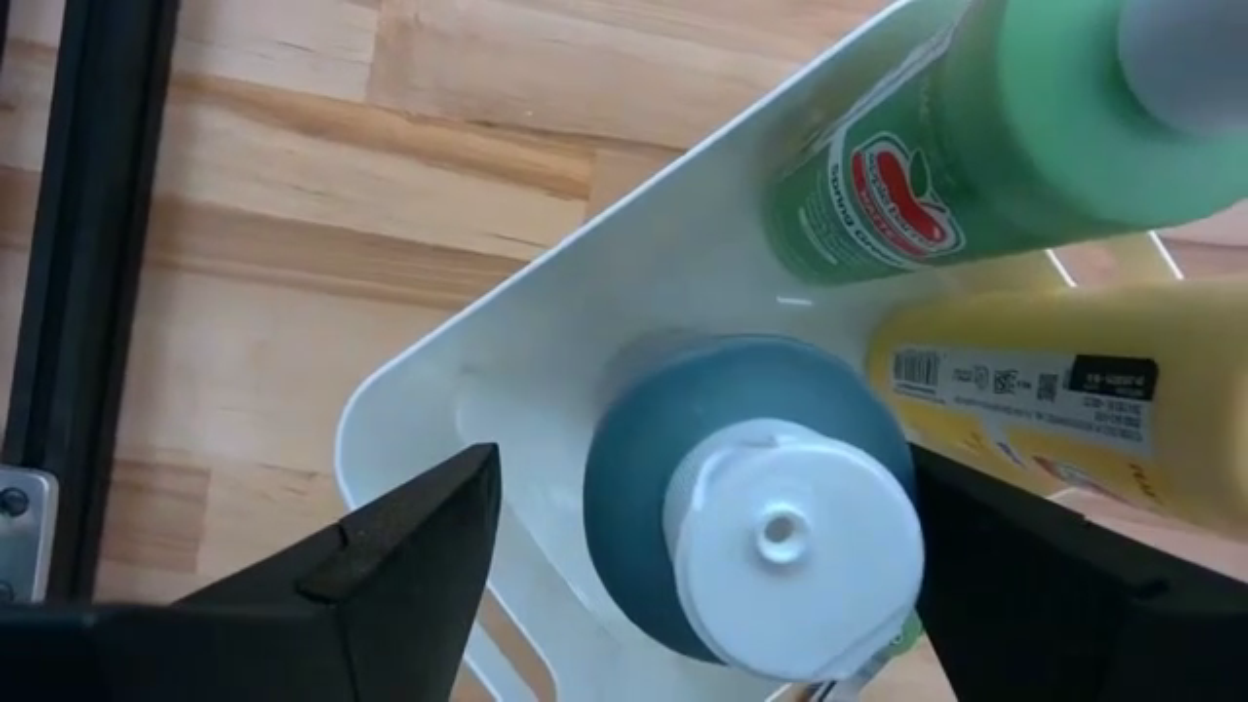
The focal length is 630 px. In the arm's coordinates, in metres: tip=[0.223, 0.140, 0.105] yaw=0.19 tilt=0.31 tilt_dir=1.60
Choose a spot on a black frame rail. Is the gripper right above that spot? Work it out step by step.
Black frame rail: pixel (110, 88)
Where the gripper would land: (687, 468)
Gap right in the image ~ -0.171 m
Gap up in the image ~ 0.102 m
Image right, in the arm's axes = (cos(yaw), sin(yaw)) = (cos(0.19), sin(0.19)) = (0.982, 0.189)
Image up, in the arm's axes = (-sin(yaw), cos(yaw)) = (-0.189, 0.982)
Move = gap right * image right + gap up * image up = -0.171 * (0.982, 0.189) + 0.102 * (-0.189, 0.982) = (-0.187, 0.068) m
New position = tip + move = (0.223, 0.140) + (-0.187, 0.068) = (0.036, 0.208) m
Length of the move = sqrt((-0.187)**2 + 0.068**2) = 0.199 m
Lined up (within 0.02 m)? 0.199 >= 0.02, so no
